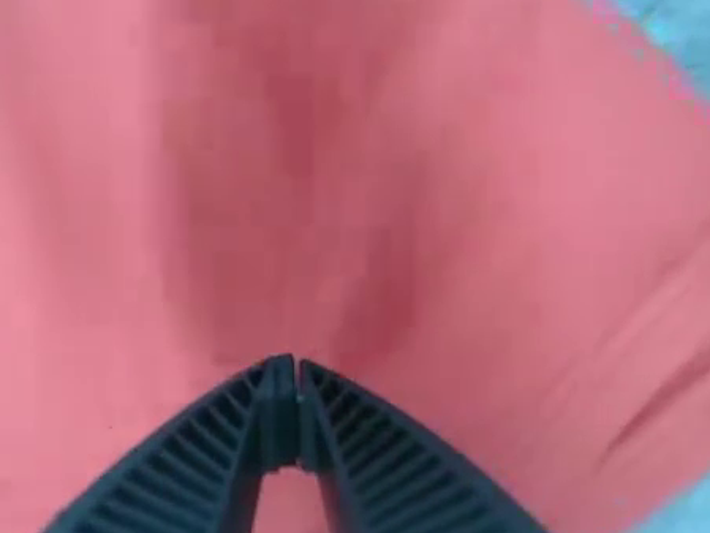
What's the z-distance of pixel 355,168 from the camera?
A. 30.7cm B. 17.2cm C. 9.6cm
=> B
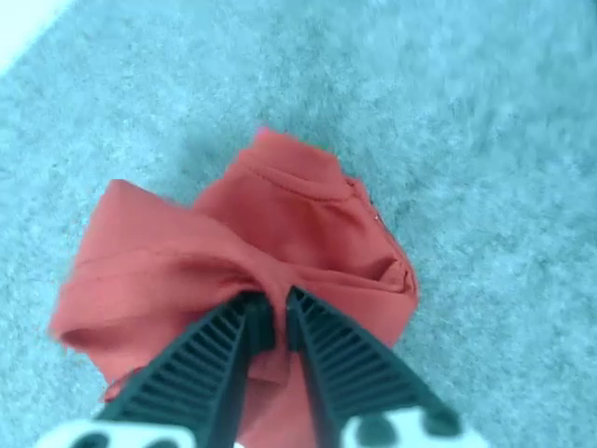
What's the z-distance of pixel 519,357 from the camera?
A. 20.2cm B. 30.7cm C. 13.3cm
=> A
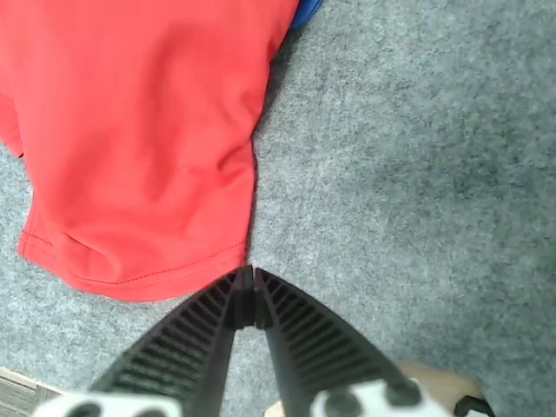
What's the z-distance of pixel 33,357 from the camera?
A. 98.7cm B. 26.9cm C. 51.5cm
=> B
